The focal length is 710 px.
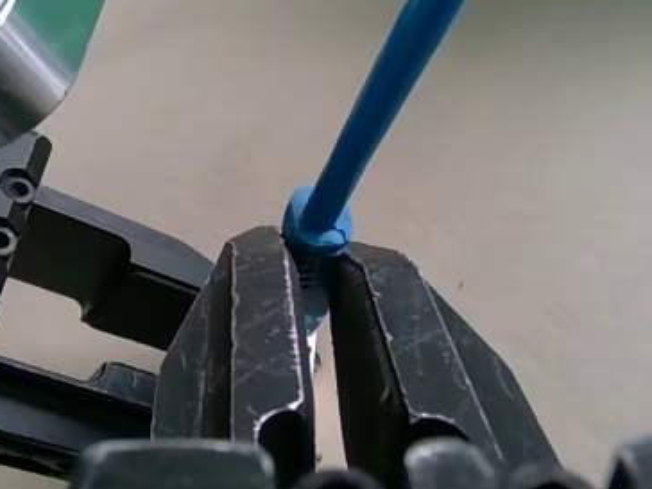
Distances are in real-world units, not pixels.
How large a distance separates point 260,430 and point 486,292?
0.336 ft

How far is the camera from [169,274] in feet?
0.41

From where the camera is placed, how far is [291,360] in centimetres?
6.7

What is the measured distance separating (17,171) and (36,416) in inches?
1.40

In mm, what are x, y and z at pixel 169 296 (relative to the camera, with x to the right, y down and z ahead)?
(-28, 9, 126)

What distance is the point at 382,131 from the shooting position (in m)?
0.08

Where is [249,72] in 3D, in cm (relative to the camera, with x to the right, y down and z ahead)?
(-2.1, -4.8, 19.6)

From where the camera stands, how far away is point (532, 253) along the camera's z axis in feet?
0.51

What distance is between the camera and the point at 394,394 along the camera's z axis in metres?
0.07

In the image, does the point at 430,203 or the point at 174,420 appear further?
the point at 430,203

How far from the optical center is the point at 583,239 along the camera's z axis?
153mm

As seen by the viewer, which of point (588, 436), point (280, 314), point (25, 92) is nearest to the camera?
point (25, 92)

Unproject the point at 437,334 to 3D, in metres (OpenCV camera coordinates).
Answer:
(0.011, 0.009, 0.074)

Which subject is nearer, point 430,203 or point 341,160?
point 341,160

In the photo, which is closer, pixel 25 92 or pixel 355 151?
pixel 25 92

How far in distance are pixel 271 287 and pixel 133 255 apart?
0.157 ft

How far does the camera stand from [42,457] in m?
0.10

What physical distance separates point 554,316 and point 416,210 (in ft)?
0.12

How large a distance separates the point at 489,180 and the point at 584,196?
20mm

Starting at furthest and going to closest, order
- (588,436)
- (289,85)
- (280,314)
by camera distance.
(289,85) > (588,436) > (280,314)

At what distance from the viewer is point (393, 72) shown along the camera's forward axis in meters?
0.07

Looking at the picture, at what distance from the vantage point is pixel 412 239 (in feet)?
0.54
